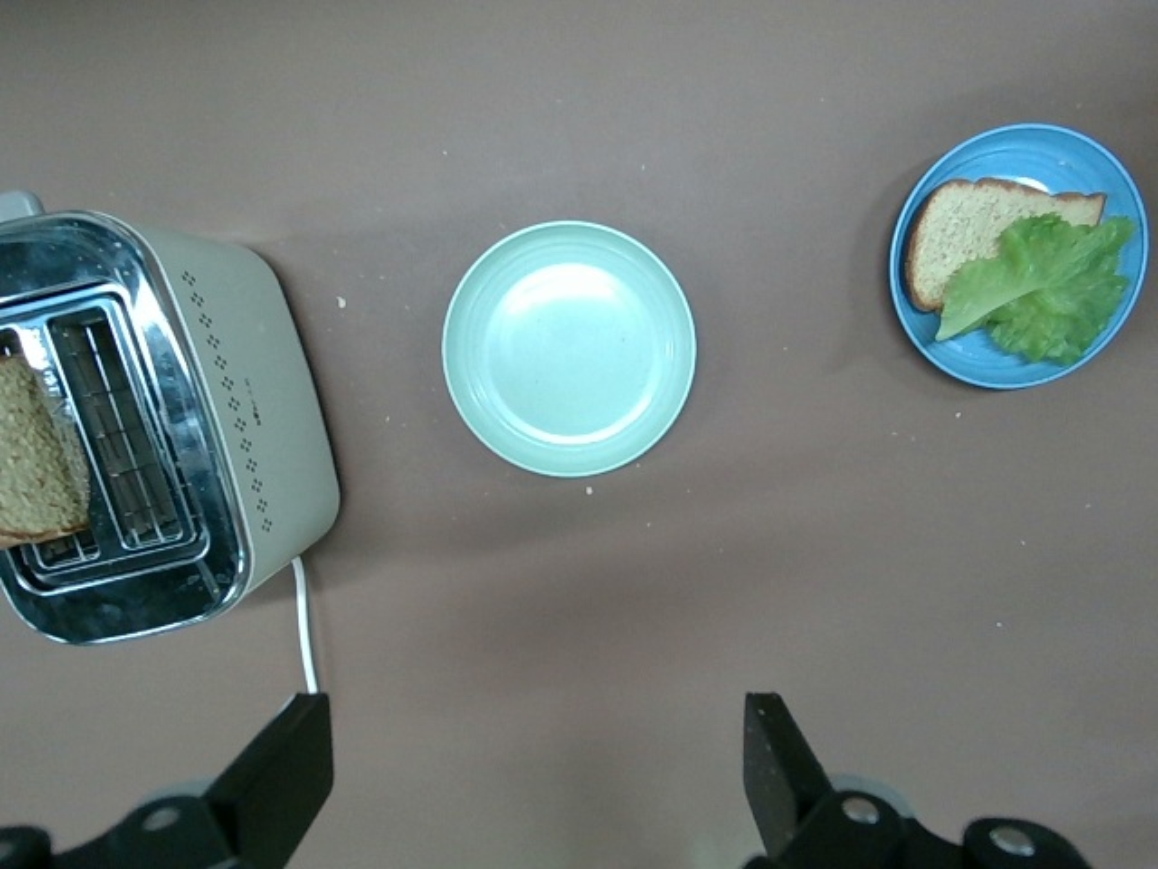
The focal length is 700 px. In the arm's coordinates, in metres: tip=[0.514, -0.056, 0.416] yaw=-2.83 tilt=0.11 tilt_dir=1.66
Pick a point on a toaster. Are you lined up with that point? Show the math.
Toaster: pixel (158, 335)
Spot straight below the gripper: (584, 421)
Gap right in the image ≈ -0.233 m
Gap up in the image ≈ 0.082 m
Image right, in the arm's axes = (cos(yaw), sin(yaw)) = (cos(-2.83), sin(-2.83)) = (-0.952, -0.307)
Image up, in the arm's axes = (-sin(yaw), cos(yaw)) = (0.307, -0.952)
Move = gap right × image right + gap up × image up = -0.233 × (-0.952, -0.307) + 0.082 × (0.307, -0.952) = (0.247, -0.007) m
Target = tip + move = (0.514, -0.056) + (0.247, -0.007) = (0.761, -0.063) m
Distance to move = √(0.247² + (-0.007)²) = 0.247 m
Lined up (within 0.02 m)? 0.247 ≥ 0.02, so no
